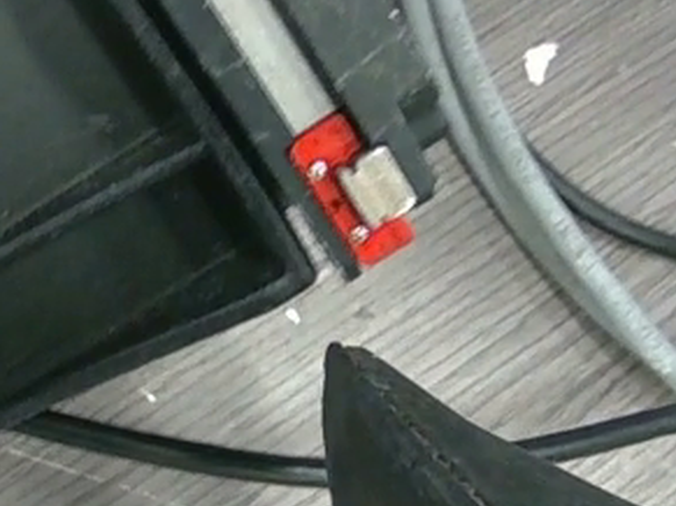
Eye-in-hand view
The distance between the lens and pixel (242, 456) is 20.3 centimetres.
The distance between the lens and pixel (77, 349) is 14.5 centimetres.
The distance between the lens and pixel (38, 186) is 13.6 centimetres.
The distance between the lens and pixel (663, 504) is 22.6 centimetres.
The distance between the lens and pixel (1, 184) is 13.5 centimetres.
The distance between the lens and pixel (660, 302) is 23.5 centimetres.
